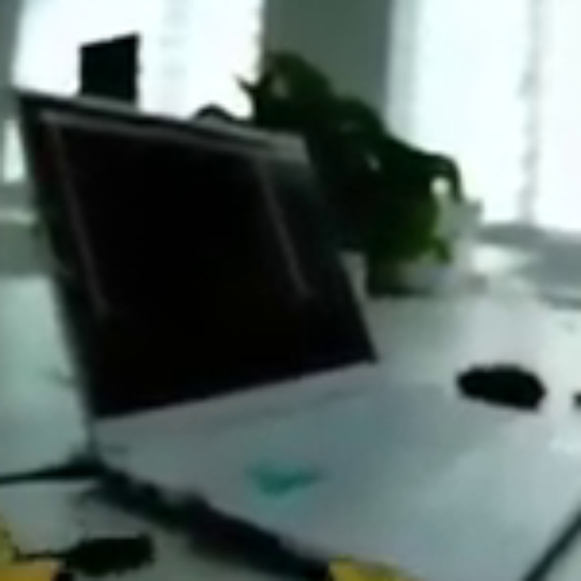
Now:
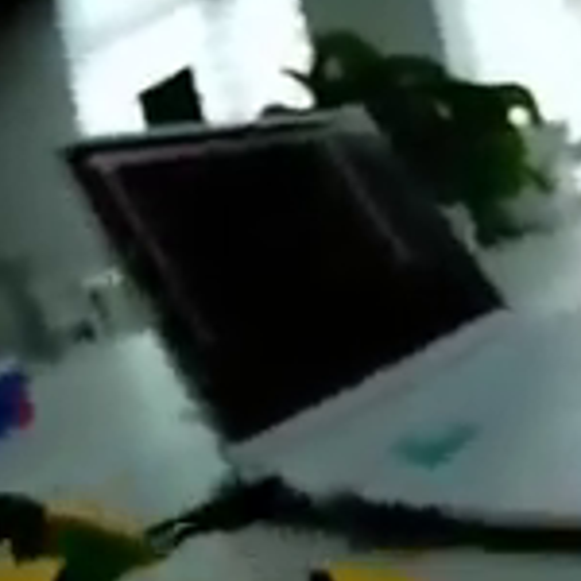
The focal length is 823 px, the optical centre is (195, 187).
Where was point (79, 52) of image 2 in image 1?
out of view
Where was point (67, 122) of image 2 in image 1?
[8, 52]
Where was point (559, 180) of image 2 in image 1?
[458, 255]
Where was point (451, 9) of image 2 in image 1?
[405, 60]
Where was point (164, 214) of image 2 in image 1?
[95, 186]
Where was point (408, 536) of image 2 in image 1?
[244, 554]
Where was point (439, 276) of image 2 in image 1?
[330, 321]
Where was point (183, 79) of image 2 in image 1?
[128, 44]
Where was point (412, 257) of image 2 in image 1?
[309, 295]
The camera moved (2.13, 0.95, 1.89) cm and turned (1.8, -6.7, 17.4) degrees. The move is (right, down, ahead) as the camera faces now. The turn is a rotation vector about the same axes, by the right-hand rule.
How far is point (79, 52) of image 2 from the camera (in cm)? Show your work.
Match in image 1: out of view, so can't triangulate
Depth ≈ 471.3 cm
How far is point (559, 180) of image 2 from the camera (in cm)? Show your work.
Match in image 1: (458, 255)
Lens distortion: too large to triangulate
Depth ≈ 169.0 cm
